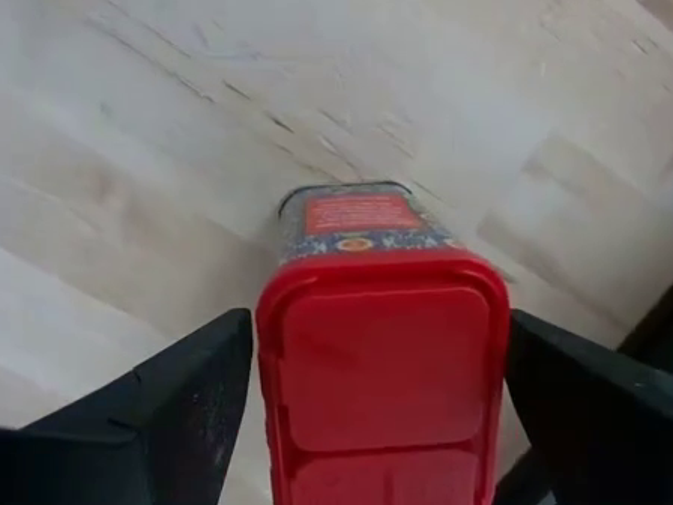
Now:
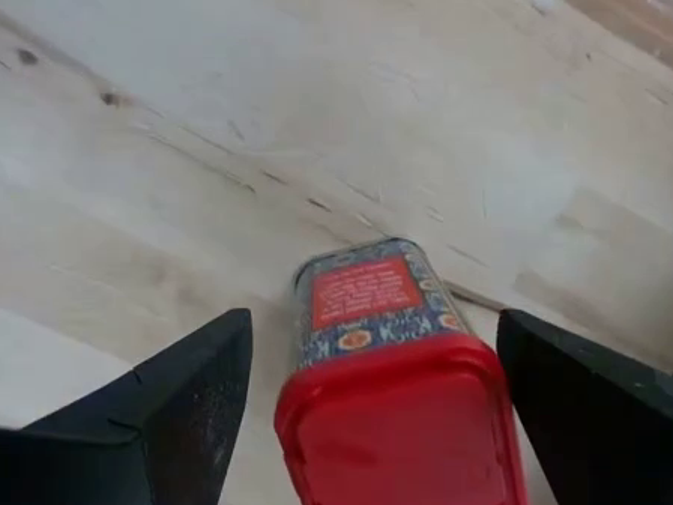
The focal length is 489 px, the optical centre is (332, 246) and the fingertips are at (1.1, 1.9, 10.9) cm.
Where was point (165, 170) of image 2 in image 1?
[120, 71]
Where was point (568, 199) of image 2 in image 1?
[540, 146]
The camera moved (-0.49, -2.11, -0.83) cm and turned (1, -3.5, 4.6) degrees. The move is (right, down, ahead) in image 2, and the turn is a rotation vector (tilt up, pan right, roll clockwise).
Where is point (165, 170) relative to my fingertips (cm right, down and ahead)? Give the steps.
Match in image 1: (120, 71)
Lens distortion: small
With the camera's turn undone = (120, 71) rotated by (-1, 3.5, -4.6) degrees = (143, 101)
Parallax in y = 101 - 170 = -69 px
Pixels from centre = 101 - 246 = -145 px
Depth = (focal length · move down - pixels from centre · move ahead) / parallax = (489 · (-2.11) - (-145) · (-0.83)) / (-69) = (-1031.79 - 120.35) / (-69) = -1152.14 / (-69) = 16.7 cm
Right of the camera = (x - centre x) · depth / focal length = (165 - 332) · 16.7 / 489 = -5.7 cm
Down from the camera = (y - centre y) · depth / focal length = (170 - 246) · 16.7 / 489 = -2.6 cm
From the fingertips = (right, down, depth) - fingertips = (-5.7, -2.6, 16.7) - (1.1, 1.9, 10.9) = (-6.8, -4.5, 5.8) cm
Is that point where the fingertips would close? no
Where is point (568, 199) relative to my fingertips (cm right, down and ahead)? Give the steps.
Match in image 1: (540, 146)
Lens distortion: small
With the camera's turn undone = (540, 146) rotated by (-1, 3.5, -4.6) degrees = (567, 134)
Parallax in y = 134 - 199 = -65 px
Pixels from centre = 134 - 246 = -112 px
Depth = (focal length · move down - pixels from centre · move ahead) / parallax = (489 · (-2.11) - (-112) · (-0.83)) / (-65) = (-1031.79 - 92.96) / (-65) = -1124.75 / (-65) = 17.3 cm
Right of the camera = (x - centre x) · depth / focal length = (568 - 332) · 17.3 / 489 = 8.3 cm
Down from the camera = (y - centre y) · depth / focal length = (199 - 246) · 17.3 / 489 = -1.7 cm
From the fingertips = (right, down, depth) - fingertips = (8.3, -1.7, 17.3) - (1.1, 1.9, 10.9) = (7.2, -3.6, 6.4) cm
Is that point where the fingertips would close? no
